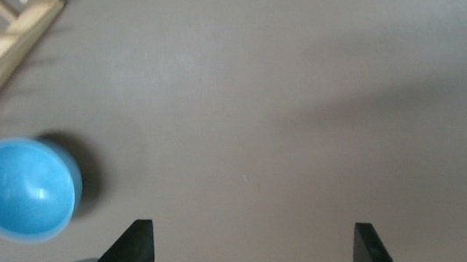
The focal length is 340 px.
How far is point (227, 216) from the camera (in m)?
0.495
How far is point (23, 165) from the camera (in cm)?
46.2
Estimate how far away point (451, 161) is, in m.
0.484
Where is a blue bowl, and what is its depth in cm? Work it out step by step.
Location: (28, 192)
Edge pixels: (37, 141), (37, 242)
Size in pixels = 242 − 141 = 101 px
Real size ≈ 13.6 cm
Distance = focal length × real size ÷ size in pixels = 340 × 13.6 ÷ 101 = 45.8 cm
